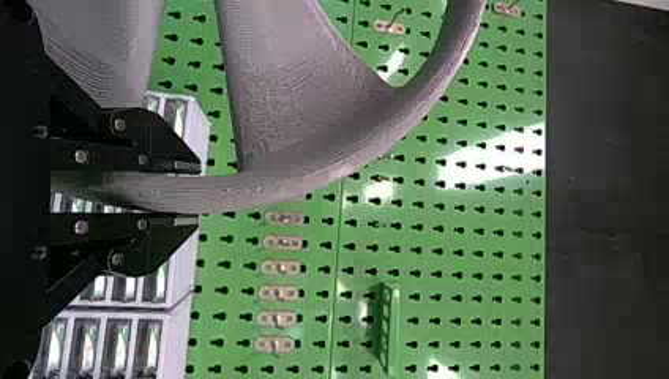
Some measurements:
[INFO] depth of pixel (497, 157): 78.6 centimetres
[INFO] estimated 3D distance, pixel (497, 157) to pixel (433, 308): 37.5 centimetres
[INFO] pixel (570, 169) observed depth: 89.8 centimetres
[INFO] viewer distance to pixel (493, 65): 80.3 centimetres
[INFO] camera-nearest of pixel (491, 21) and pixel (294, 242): pixel (294, 242)
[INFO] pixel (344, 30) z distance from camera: 74.7 centimetres
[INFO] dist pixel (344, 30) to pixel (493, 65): 36.2 centimetres
